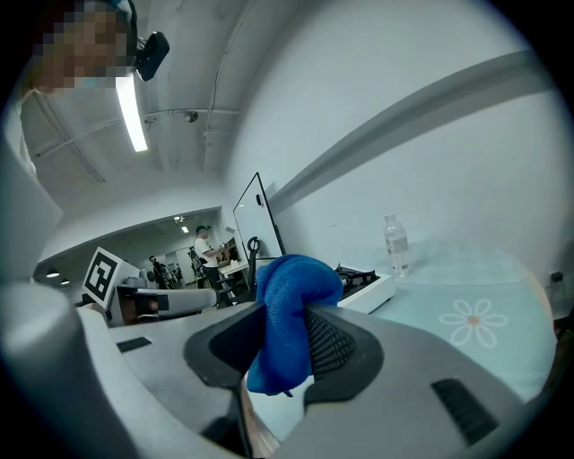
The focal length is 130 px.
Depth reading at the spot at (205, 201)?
approx. 269.7 cm
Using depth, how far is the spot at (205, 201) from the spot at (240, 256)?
approx. 152.3 cm
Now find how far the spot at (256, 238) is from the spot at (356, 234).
approx. 104.4 cm
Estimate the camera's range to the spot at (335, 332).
approx. 6.4 cm
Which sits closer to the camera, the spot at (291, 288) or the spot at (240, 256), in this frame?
the spot at (291, 288)
